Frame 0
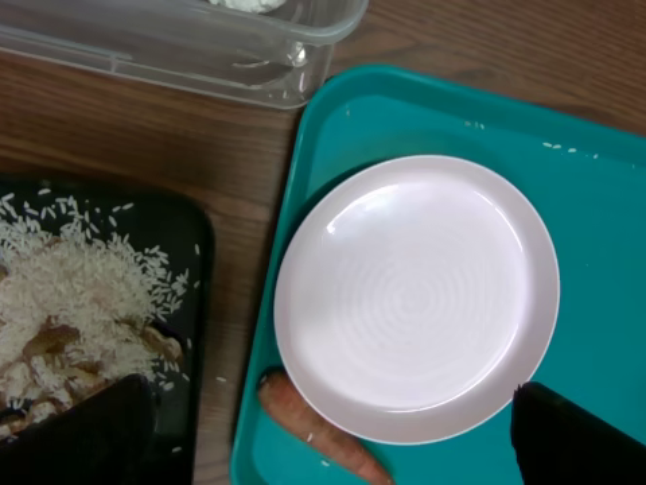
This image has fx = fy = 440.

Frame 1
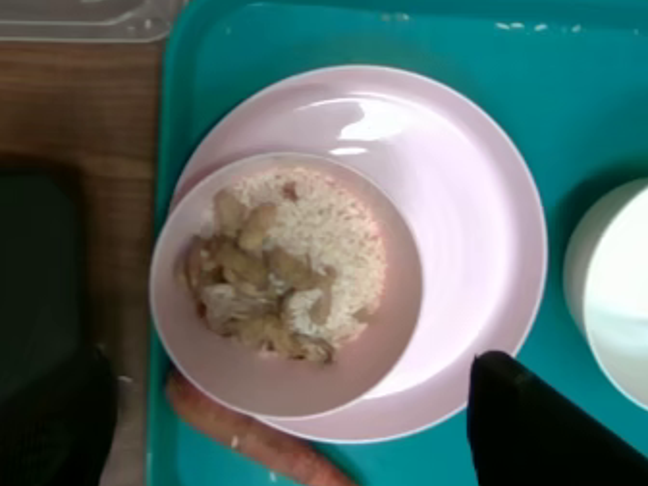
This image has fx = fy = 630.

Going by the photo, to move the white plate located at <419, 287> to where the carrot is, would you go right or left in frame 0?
left

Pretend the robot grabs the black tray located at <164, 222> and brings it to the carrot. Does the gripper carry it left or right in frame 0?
right

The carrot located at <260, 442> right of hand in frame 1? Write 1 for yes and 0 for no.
0

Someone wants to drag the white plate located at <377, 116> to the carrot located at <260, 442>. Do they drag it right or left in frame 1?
left

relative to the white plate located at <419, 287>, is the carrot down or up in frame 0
down

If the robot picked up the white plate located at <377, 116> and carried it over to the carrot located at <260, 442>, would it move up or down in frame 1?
down

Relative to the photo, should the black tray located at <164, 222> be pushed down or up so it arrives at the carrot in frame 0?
down

